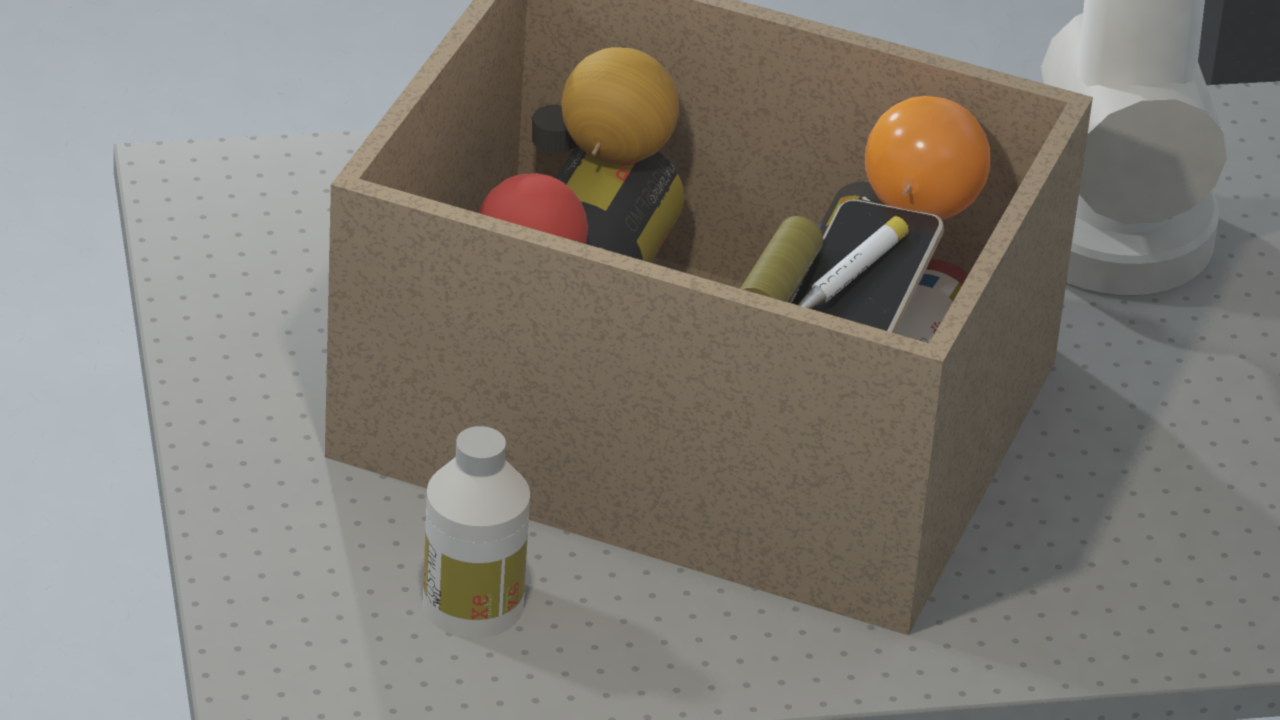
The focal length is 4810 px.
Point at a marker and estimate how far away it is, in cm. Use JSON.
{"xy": [855, 263], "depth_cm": 303.3}
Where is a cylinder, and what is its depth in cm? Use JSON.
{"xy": [785, 259], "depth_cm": 302.0}
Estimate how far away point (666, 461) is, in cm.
299.6
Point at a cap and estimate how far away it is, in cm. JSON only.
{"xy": [551, 130], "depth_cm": 317.5}
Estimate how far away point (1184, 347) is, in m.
3.247
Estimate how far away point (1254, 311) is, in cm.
328.2
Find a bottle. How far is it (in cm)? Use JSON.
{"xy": [476, 539], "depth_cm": 292.8}
